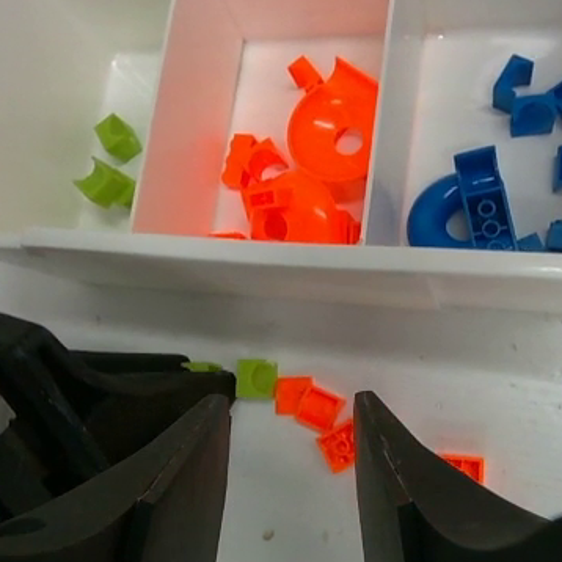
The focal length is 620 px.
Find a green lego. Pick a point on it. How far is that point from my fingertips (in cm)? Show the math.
Where the fingertips would meet: pixel (290, 406), depth ≈ 14.9 cm
Green lego: pixel (255, 375), depth ≈ 26.3 cm
Ahead = object depth - fingertip depth = 26.3 - 14.9 = 11.4 cm
Right of the fingertips ≈ -1.9 cm
Down from the fingertips ≈ 0.2 cm
Straight-line distance = sqrt(ahead^2 + right^2 + down^2) = sqrt(11.4^2 + (-1.9)^2 + 0.2^2) = 11.6 cm
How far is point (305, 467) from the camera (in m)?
0.26
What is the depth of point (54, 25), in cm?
28.7
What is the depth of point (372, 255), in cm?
16.8
